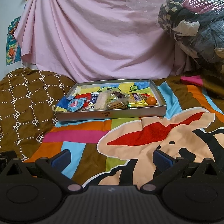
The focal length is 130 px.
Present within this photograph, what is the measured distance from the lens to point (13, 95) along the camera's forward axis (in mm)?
391

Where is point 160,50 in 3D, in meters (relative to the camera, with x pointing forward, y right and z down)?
(0.586, 0.255, -0.330)

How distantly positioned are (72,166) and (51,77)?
0.393 metres

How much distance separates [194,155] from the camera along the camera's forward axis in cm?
19.3

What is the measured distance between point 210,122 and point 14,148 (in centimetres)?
50.7

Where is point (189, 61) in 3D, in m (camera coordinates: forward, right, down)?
(0.541, 0.401, -0.273)

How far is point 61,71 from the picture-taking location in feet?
1.961

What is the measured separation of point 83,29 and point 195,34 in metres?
0.528

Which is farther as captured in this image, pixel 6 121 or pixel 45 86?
pixel 45 86

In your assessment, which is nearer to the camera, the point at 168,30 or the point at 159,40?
the point at 168,30

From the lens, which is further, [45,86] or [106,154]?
[45,86]

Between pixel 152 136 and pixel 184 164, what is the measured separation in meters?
0.251

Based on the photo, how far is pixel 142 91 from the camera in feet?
1.698

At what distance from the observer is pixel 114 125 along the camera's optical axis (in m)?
0.362

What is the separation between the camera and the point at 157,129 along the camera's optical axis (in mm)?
316

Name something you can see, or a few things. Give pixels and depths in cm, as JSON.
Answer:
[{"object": "orange ball", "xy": [151, 100], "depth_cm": 35.7}, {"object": "pink sheet", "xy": [93, 43], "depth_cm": 57.9}, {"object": "colourful cartoon bedsheet", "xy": [154, 136], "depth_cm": 31.2}]

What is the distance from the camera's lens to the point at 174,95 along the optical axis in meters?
0.404

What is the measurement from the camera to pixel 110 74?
0.587 m
